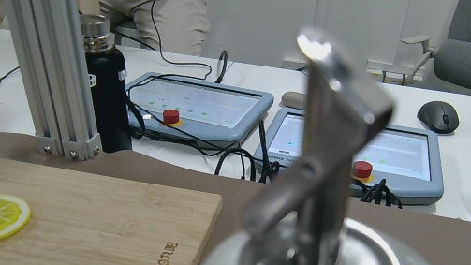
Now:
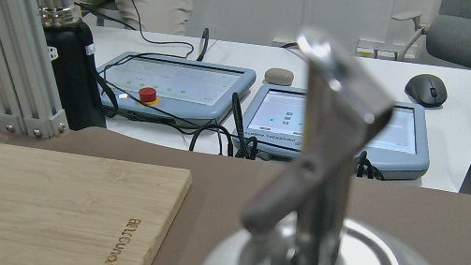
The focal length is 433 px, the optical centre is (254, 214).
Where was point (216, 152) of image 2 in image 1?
[239, 175]
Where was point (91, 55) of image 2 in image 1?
[123, 80]
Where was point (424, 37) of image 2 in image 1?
[432, 61]
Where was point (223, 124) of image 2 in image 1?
[244, 146]
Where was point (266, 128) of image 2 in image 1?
[285, 152]
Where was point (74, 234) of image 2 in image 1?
[116, 256]
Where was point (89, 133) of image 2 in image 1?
[122, 156]
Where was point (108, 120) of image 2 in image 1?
[133, 140]
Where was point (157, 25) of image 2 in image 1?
[176, 46]
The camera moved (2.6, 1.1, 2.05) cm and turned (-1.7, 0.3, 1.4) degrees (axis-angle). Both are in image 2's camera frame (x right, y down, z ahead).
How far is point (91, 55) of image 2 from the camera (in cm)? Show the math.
In image 1: (123, 80)
Lens distortion: small
Corrected for the turn = (123, 80) rotated by (1.7, -0.3, -1.4) degrees = (116, 69)
Shift in x = 116 − 91 = 25 px
Pixels from centre = 116 − 254 = -138 px
Depth = (focal length × move right − pixels from centre × move ahead) ÷ shift = (433 × 2.6 − (-138) × 2.05) ÷ 25 = (1125.8 − (-282.9)) ÷ 25 = 1408.7 ÷ 25 = 56.3 cm
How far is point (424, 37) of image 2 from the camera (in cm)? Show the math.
In image 1: (432, 61)
Lens distortion: small
Corrected for the turn = (432, 61) rotated by (1.7, -0.3, -1.4) degrees = (427, 42)
Shift in y = 42 − 37 = 5 px, too small to triangulate
Estimated depth ≈ 194.5 cm
